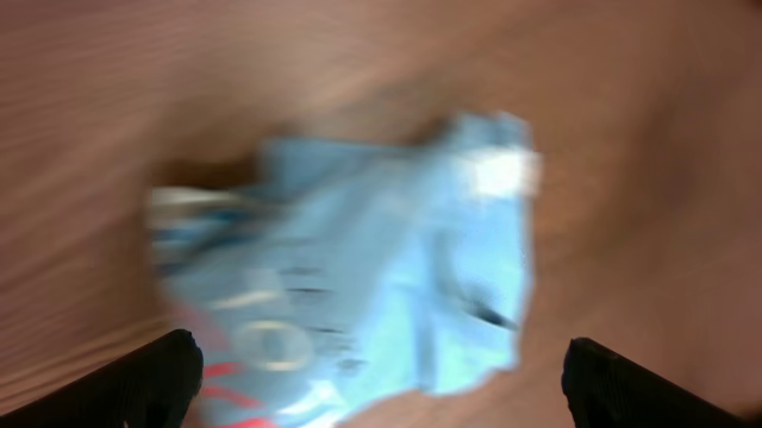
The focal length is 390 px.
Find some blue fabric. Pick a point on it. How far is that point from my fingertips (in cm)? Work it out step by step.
Where the fingertips would meet: pixel (378, 351), depth ≈ 9.5 cm
Blue fabric: pixel (393, 259), depth ≈ 23.7 cm
Ahead = object depth - fingertip depth = 23.7 - 9.5 = 14.2 cm
Right of the fingertips ≈ 0.8 cm
Down from the fingertips ≈ -0.6 cm
Total distance = sqrt(ahead^2 + right^2 + down^2) = sqrt(14.2^2 + 0.8^2 + (-0.6)^2) = 14.2 cm
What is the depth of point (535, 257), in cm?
31.4
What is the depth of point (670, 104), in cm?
31.6
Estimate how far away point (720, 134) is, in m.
0.336
